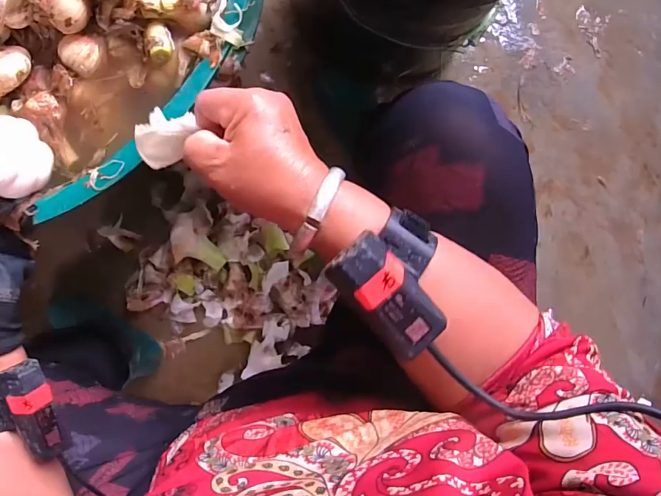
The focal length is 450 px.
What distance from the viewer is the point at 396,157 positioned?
1.049 feet

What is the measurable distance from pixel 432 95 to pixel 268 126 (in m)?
0.135

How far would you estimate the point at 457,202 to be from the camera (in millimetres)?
300

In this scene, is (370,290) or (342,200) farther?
(342,200)

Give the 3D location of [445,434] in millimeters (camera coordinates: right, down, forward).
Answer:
(69, 102, 232)

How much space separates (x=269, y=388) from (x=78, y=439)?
19.2 centimetres

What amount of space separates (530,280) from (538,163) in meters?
0.542

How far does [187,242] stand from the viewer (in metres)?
0.664

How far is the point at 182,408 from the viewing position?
0.460 meters

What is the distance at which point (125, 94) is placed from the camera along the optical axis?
0.392 m

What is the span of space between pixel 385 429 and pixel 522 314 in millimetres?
110

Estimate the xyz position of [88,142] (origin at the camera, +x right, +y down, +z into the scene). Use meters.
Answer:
(-0.236, -0.102, 0.392)

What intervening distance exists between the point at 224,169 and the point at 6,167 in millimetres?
138

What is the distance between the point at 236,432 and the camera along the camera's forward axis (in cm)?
29.1

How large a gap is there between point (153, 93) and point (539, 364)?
0.399 metres

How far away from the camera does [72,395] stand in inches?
15.63

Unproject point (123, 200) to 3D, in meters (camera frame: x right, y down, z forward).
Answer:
(-0.349, -0.078, 0.707)

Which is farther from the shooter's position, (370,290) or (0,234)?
(0,234)

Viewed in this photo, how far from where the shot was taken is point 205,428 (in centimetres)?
33.3

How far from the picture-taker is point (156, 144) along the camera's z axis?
0.302 meters
